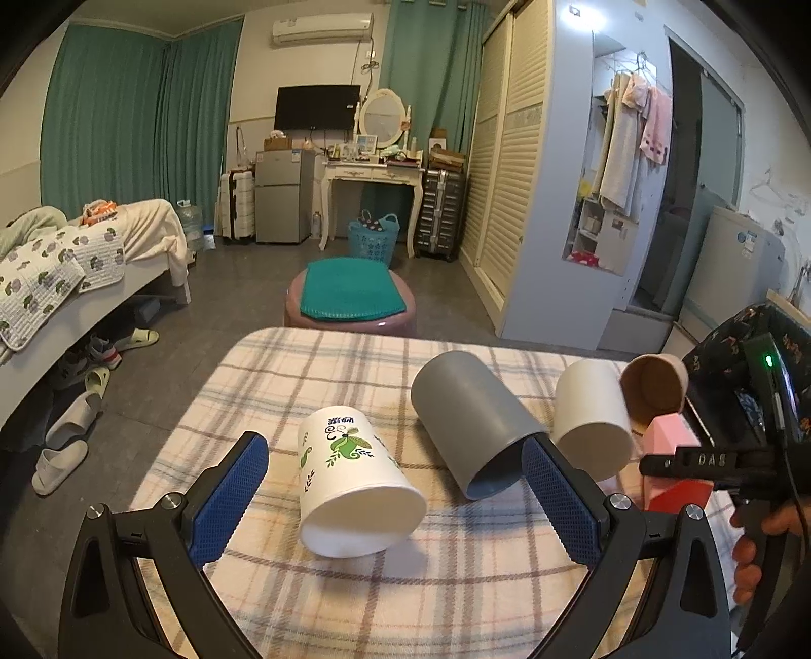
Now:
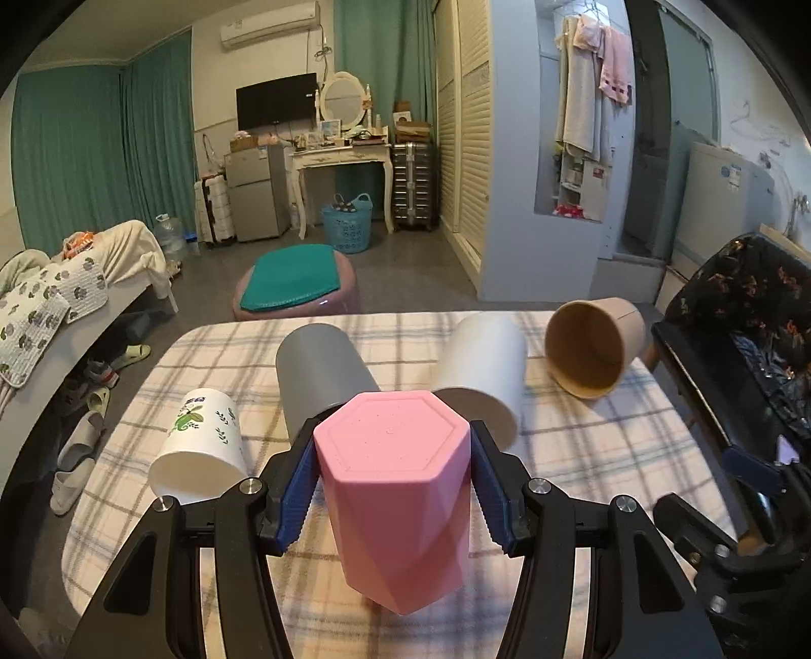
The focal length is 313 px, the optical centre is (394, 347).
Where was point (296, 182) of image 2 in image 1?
[325, 191]
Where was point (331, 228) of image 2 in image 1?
[356, 244]
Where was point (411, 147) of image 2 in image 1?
[443, 176]
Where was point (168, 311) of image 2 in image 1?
[179, 300]
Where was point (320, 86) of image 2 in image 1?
[362, 99]
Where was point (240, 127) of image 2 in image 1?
[275, 126]
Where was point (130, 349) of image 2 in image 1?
[137, 332]
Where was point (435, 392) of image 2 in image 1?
[583, 425]
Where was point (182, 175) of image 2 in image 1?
[208, 164]
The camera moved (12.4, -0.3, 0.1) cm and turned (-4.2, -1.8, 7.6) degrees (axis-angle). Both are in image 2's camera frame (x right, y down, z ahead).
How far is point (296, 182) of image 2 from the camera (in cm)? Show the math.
Same point in image 1: (325, 191)
Lens distortion: too large to triangulate
Estimated depth ≈ 209.8 cm
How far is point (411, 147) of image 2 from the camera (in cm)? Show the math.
Same point in image 1: (443, 176)
Lens distortion: too large to triangulate
Estimated depth ≈ 190.6 cm
